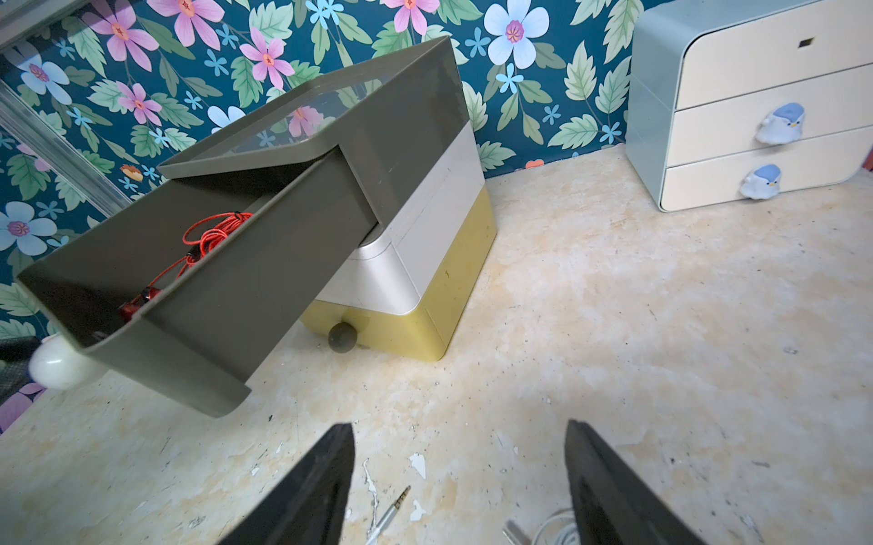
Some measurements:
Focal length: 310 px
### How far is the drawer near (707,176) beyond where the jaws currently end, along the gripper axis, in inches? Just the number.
10.4

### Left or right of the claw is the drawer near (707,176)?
right

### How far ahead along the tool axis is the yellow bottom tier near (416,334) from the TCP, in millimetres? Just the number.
156

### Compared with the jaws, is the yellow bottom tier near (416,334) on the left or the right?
left

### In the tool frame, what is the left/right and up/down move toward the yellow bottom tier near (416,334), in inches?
left by 1.3, then down by 3.3

